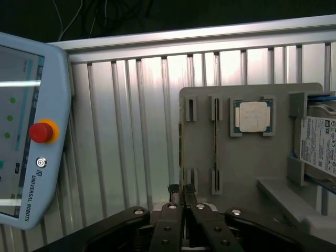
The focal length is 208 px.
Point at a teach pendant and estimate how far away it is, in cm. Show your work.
Position in the image: (26, 132)
Opposite edges: (35, 41), (35, 226)
Size in the image = 226 - 41 = 185 px
Real size ≈ 28.7 cm
Distance = focal length × real size / size in the image = 208 × 28.7 / 185 = 32.3 cm
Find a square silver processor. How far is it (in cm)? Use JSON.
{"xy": [253, 116], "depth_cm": 29.7}
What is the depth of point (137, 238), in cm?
9.8
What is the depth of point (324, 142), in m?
0.237
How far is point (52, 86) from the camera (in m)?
0.299
